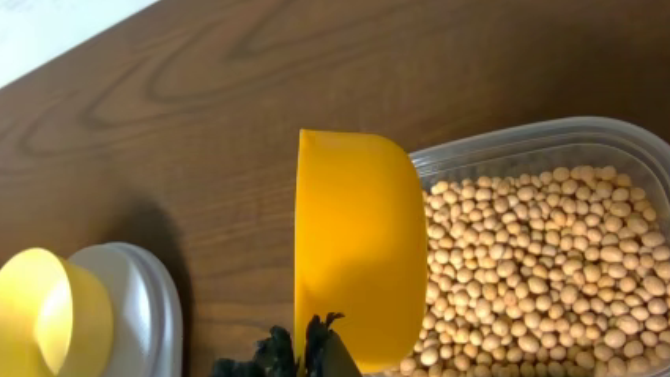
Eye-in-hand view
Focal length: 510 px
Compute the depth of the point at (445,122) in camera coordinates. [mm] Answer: Close to 334 millimetres.
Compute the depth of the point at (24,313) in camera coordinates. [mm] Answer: Close to 380 millimetres.
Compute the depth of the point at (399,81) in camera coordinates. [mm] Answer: Close to 359 millimetres.
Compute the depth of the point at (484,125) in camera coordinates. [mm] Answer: Close to 322 millimetres.
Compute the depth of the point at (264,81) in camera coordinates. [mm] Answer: Close to 416 millimetres.
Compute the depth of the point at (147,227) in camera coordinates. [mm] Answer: Close to 427 millimetres.
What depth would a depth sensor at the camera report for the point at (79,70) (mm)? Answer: Somewhere near 546 millimetres.
